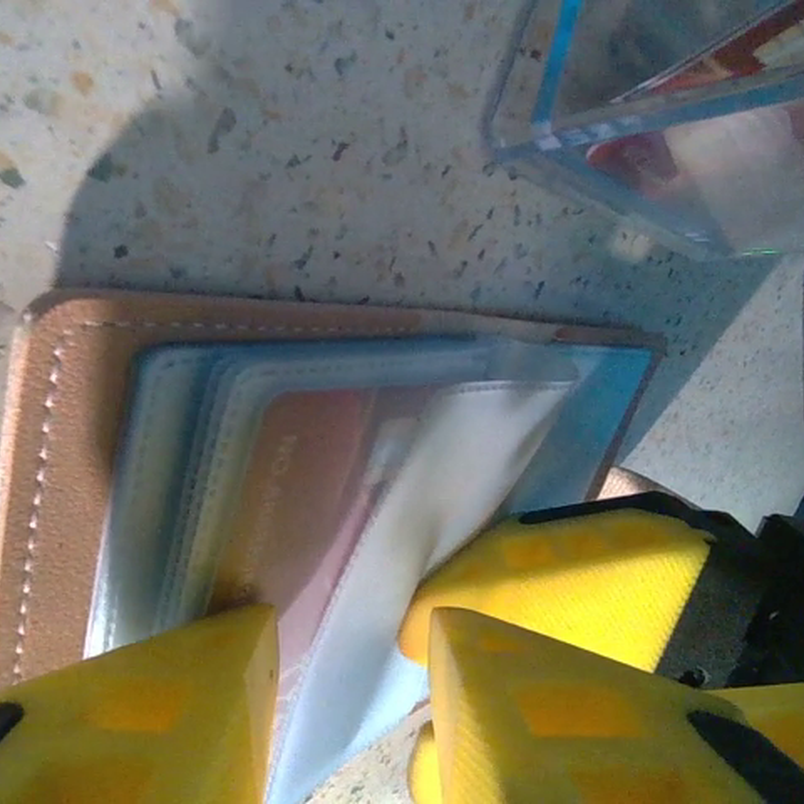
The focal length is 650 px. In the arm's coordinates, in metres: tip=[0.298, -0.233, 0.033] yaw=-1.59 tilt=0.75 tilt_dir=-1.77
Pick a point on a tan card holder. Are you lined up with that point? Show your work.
Tan card holder: pixel (77, 342)
Going straight down, the gripper lands at: (303, 593)
Offset right in the picture ≈ -0.021 m
Offset up in the picture ≈ 0.049 m
Picture right, in the arm's axes = (cos(yaw), sin(yaw)) = (cos(-1.59), sin(-1.59)) = (-0.019, -1.000)
Picture up, in the arm's axes = (-sin(yaw), cos(yaw)) = (1.000, -0.019)
Move = offset right × picture right + offset up × picture up = -0.021 × (-0.019, -1.000) + 0.049 × (1.000, -0.019) = (0.049, 0.020) m
New position = tip + move = (0.298, -0.233) + (0.049, 0.020) = (0.347, -0.213) m
Length of the move = √(0.049² + 0.020²) = 0.053 m
Lined up (within 0.02 m)? 0.053 ≥ 0.02, so no
